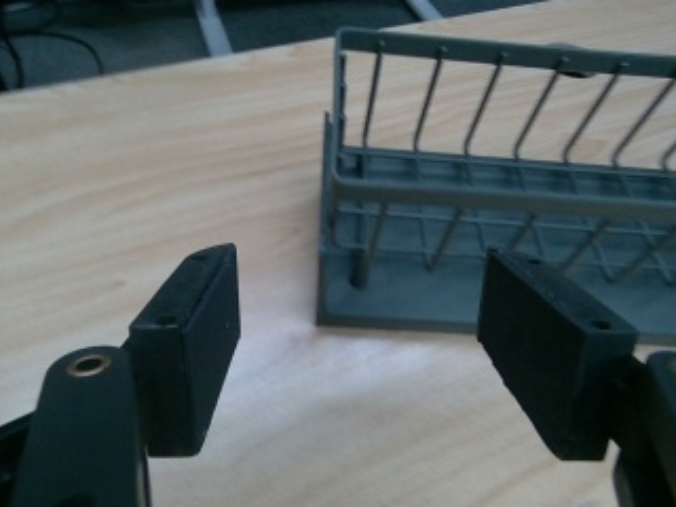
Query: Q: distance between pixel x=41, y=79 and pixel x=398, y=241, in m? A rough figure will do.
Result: 1.44 m
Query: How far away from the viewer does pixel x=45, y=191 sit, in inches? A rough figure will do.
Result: 10 in
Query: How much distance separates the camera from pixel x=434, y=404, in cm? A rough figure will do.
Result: 22 cm
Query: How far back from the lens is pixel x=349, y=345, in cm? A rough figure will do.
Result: 23 cm
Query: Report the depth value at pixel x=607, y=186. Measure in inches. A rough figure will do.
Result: 10 in
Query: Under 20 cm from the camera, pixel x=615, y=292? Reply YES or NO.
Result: NO
